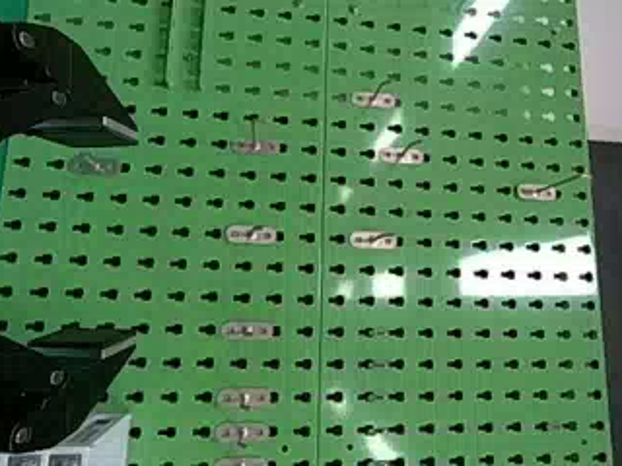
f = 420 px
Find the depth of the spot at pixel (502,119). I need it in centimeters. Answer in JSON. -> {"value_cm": 75.7}
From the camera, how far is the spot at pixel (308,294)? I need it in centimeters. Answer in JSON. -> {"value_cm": 66.3}
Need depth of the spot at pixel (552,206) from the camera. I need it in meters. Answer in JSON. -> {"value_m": 0.740}
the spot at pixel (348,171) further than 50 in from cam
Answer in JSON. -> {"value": false}
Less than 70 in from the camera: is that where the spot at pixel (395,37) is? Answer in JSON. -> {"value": true}
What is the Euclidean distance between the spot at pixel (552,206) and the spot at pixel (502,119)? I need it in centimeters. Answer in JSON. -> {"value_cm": 18.1}
